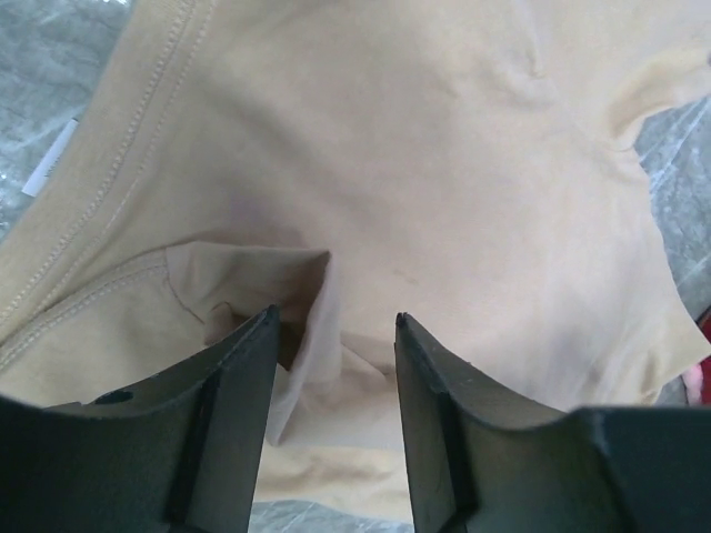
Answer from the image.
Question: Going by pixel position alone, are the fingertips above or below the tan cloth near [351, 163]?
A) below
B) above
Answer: A

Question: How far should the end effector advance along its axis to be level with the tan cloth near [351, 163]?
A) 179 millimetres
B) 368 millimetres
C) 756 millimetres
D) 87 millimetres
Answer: D

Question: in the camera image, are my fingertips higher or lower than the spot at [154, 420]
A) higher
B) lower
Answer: A

